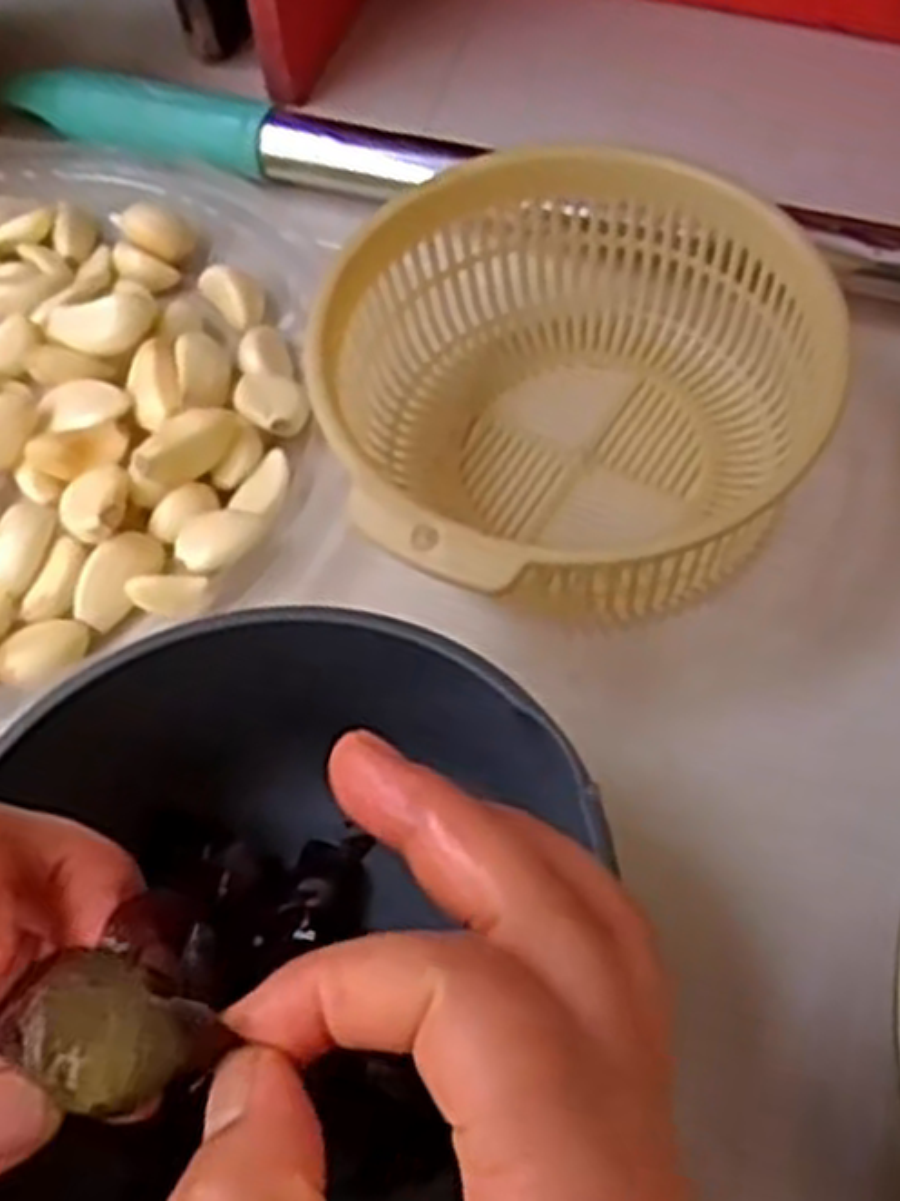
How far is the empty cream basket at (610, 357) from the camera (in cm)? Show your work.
Edge pixels: (303, 371), (850, 371)
Actual span ~ 16.8 cm
Span in the image = 850 - 303 = 547 px
Focal length ~ 1330 px
Distance = focal length * actual span / span in the image = 1330 * 16.8 / 547 = 40.8 cm
